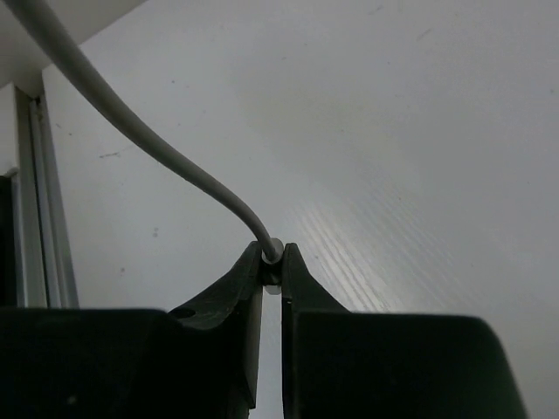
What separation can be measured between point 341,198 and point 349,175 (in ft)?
0.069

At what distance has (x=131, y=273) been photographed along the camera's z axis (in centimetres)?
28.3

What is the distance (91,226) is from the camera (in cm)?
32.2

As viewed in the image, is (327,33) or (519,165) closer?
(519,165)

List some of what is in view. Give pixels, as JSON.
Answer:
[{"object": "cable", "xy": [131, 122]}]

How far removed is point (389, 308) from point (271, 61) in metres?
0.270

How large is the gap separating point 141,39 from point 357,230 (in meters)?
0.407

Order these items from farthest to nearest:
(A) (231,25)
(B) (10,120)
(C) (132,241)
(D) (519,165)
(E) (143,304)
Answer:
(B) (10,120) → (A) (231,25) → (C) (132,241) → (E) (143,304) → (D) (519,165)

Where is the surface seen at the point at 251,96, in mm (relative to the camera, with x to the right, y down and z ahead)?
(-36, -110, 339)

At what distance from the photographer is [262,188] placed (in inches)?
11.16

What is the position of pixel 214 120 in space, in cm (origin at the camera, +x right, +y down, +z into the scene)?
(-7.2, -8.6, 33.9)

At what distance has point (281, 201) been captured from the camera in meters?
0.272

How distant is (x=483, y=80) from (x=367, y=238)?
0.161 meters

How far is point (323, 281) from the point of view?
232 millimetres

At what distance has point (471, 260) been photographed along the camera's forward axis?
210 mm

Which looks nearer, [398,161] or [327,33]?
[398,161]

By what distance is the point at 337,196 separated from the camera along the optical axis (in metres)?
0.259

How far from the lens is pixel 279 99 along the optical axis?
1.071ft
